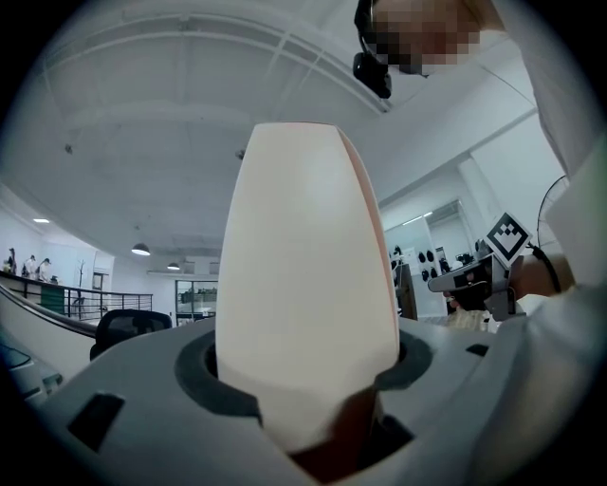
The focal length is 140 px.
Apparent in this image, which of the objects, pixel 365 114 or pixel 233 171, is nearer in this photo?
pixel 365 114

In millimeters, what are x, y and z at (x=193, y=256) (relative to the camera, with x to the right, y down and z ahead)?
(-4906, 684, 5340)

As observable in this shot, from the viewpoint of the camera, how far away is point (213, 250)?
18.858 ft

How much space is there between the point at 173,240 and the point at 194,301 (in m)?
2.987

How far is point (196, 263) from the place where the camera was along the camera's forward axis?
5257mm

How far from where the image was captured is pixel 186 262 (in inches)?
203.83

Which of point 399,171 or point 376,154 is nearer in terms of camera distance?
point 399,171

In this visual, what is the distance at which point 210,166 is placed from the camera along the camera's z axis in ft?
7.900

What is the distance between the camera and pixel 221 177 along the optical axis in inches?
108.74

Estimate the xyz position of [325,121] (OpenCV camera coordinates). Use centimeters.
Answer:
(33.6, -199.3, 196.6)

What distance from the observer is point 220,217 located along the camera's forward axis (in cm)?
404.6

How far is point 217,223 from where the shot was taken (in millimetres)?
4273

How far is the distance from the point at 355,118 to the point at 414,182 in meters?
1.506

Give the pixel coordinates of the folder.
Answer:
(304, 284)

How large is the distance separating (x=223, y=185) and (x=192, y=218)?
187.6cm

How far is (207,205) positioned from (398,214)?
16.753 ft

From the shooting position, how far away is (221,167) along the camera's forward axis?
2.513 meters

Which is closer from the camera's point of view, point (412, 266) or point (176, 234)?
point (412, 266)
